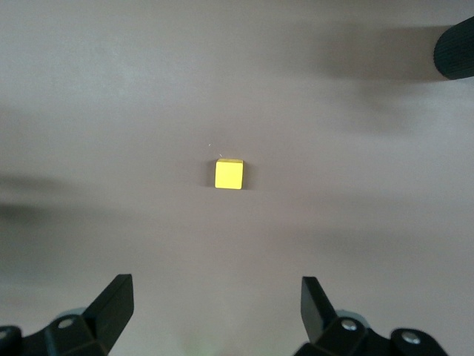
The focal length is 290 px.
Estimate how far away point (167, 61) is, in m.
0.542
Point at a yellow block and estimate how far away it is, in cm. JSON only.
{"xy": [229, 170], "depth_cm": 53.0}
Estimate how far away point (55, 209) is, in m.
0.610
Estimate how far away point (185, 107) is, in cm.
56.0
